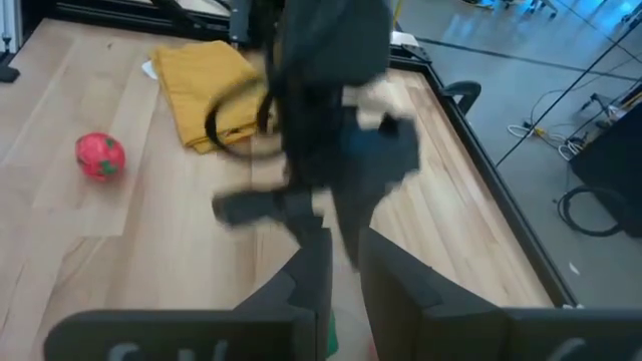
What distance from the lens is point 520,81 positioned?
2.86 metres

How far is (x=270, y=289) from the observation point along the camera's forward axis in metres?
0.07

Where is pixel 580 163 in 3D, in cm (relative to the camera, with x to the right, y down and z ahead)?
(174.8, -12.7, 217.0)

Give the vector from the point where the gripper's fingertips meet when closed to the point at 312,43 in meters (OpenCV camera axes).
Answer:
(-0.014, -0.090, 0.059)

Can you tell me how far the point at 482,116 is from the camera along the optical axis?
2.35 m

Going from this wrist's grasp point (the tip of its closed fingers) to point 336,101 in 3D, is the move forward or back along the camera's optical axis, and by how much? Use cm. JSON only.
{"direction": "forward", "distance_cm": 12.4}

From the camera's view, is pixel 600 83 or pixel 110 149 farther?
pixel 600 83

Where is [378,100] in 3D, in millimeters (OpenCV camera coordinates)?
(113, -157, 625)

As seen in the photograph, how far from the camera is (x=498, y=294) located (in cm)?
41.9

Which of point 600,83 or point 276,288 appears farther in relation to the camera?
point 600,83

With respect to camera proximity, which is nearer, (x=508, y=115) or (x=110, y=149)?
(x=110, y=149)

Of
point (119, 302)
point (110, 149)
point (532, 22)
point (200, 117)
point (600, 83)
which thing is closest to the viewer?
point (119, 302)

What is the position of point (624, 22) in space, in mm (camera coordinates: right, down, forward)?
(3569, -1876, 3809)

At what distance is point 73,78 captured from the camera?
46.8cm

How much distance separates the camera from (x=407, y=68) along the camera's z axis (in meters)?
0.73

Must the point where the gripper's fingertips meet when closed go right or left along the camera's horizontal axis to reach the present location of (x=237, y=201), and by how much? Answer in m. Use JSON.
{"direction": "left", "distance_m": 0.065}

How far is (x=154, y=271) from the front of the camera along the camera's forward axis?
33.3 cm

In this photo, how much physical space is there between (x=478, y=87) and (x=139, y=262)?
0.68 metres

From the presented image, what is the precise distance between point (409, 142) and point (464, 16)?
13.503 ft

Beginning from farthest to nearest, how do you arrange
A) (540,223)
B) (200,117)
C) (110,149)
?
(540,223), (200,117), (110,149)

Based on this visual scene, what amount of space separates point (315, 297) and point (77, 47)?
0.64 metres

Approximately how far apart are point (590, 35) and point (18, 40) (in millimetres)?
5558

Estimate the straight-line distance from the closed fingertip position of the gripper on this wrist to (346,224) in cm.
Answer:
18.9

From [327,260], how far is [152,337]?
50mm

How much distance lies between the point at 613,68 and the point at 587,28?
125.6cm

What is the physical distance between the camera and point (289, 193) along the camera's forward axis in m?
0.24

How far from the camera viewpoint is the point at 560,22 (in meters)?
4.24
